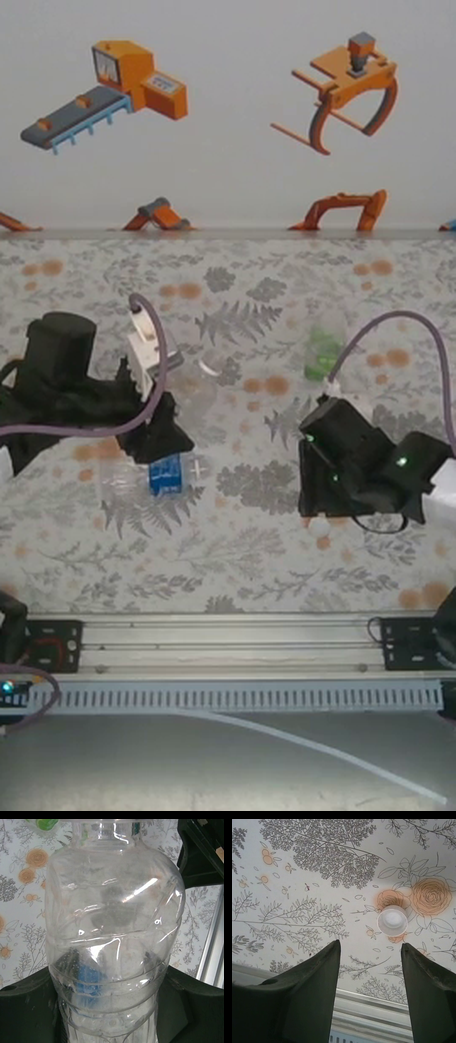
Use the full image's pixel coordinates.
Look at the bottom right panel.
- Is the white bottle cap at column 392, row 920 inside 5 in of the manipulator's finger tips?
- yes
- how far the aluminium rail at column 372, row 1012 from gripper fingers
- approx 174 mm
